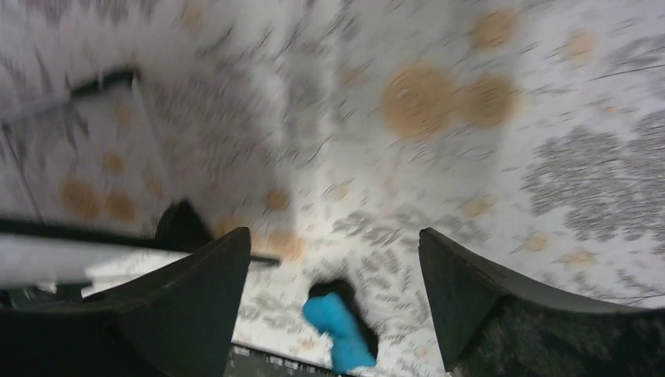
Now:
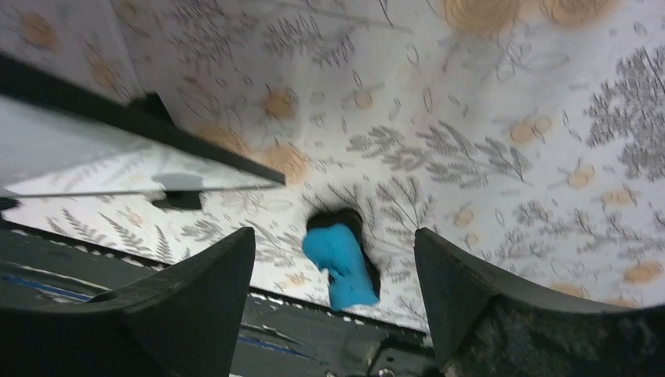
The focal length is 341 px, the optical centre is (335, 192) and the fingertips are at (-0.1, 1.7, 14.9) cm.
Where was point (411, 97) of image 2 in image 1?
[376, 187]
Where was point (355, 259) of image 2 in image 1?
[349, 324]
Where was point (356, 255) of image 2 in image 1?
[350, 321]
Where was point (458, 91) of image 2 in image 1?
[412, 180]
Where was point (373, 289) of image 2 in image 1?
[370, 351]
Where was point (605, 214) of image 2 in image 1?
[569, 275]
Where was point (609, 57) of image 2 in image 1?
[528, 146]
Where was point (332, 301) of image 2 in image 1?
[334, 364]
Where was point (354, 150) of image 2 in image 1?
[339, 231]
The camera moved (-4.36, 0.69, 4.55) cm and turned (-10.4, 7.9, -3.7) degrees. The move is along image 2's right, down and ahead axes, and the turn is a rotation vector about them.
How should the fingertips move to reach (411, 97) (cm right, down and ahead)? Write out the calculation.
In image 1: (376, 187)
Lens distortion: small
Without the rotation = (376, 187) rotated by (10.4, -7.9, 3.7) degrees = (331, 126)
Shift in x = 331 - 411 = -80 px
Pixels from centre = 331 - 335 = -4 px
Depth = (focal length * move right - pixels from centre * move ahead) / shift = (341 * (-4.36) - (-4) * 4.55) / (-80) = (-1486.76 - (-18.2)) / (-80) = -1468.56 / (-80) = 18.4 cm
Right of the camera = (x - centre x) * depth / focal length = (411 - 335) * 18.4 / 341 = 4.1 cm
Down from the camera = (y - centre y) * depth / focal length = (97 - 192) * 18.4 / 341 = -5.1 cm
From the fingertips = (right, down, depth) - fingertips = (4.1, -5.1, 18.4) - (-0.1, 1.7, 14.9) = (4.2, -6.8, 3.5) cm
Between the fingers? no
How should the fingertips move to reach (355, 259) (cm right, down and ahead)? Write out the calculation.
In image 1: (349, 324)
Lens distortion: small
Without the rotation = (349, 324) rotated by (10.4, -7.9, 3.7) degrees = (296, 256)
Shift in x = 296 - 355 = -59 px
Pixels from centre = 296 - 335 = -39 px
Depth = (focal length * move right - pixels from centre * move ahead) / shift = (341 * (-4.36) - (-39) * 4.55) / (-59) = (-1486.76 - (-177.45)) / (-59) = -1309.31 / (-59) = 22.2 cm
Right of the camera = (x - centre x) * depth / focal length = (355 - 335) * 22.2 / 341 = 1.3 cm
Down from the camera = (y - centre y) * depth / focal length = (259 - 192) * 22.2 / 341 = 4.4 cm
From the fingertips = (right, down, depth) - fingertips = (1.3, 4.4, 22.2) - (-0.1, 1.7, 14.9) = (1.4, 2.7, 7.3) cm
Between the fingers? no
